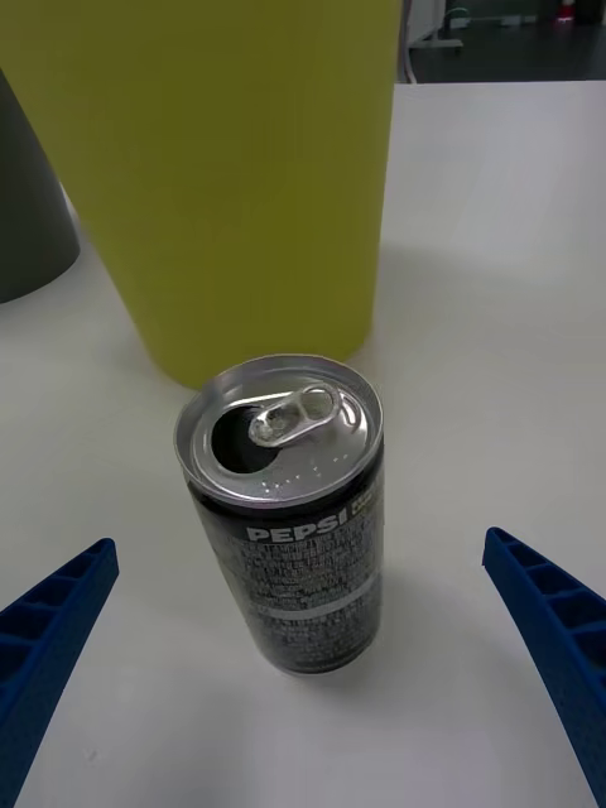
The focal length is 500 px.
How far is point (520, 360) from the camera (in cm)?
29.0
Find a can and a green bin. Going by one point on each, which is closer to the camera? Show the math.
Can: pixel (289, 505), depth ≈ 10.8 cm
Green bin: pixel (216, 152), depth ≈ 19.3 cm
Compare the depths: 10.8 < 19.3
Closer: can
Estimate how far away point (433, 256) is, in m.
0.389
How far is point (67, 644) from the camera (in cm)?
10.5
